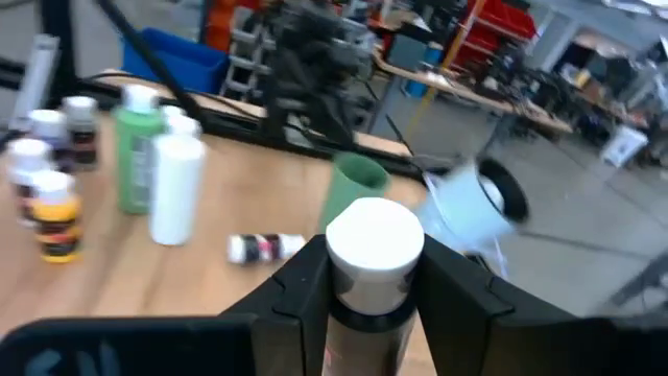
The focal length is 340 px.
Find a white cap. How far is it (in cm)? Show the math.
Position in the image: (140, 95)
Edges: (140, 85), (140, 113)
Span in the image = 113 − 85 = 28 px
True span ≈ 3.2 cm
Distance = focal length × true span ÷ span in the image = 340 × 3.2 ÷ 28 = 38.9 cm
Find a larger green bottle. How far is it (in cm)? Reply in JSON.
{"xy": [140, 125], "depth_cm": 36.9}
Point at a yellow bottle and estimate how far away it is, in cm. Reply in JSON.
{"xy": [56, 204], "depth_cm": 31.6}
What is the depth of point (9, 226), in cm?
36.8
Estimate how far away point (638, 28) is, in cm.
443.6
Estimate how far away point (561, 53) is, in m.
4.689
